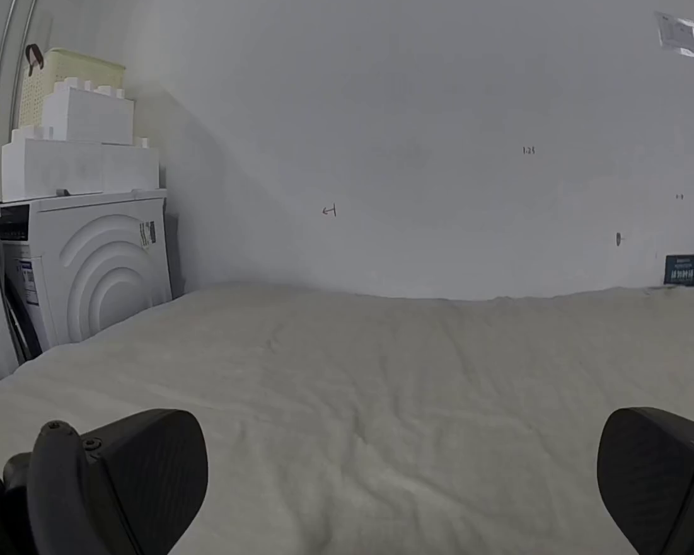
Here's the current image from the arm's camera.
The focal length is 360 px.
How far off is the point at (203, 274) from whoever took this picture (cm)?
~134.0 centimetres
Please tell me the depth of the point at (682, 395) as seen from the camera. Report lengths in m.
~0.388 metres
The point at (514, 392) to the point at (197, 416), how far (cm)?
~49.2 centimetres
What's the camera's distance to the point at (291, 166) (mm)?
~1162 millimetres
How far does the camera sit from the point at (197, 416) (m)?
~0.496 metres
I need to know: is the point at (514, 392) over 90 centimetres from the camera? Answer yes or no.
no
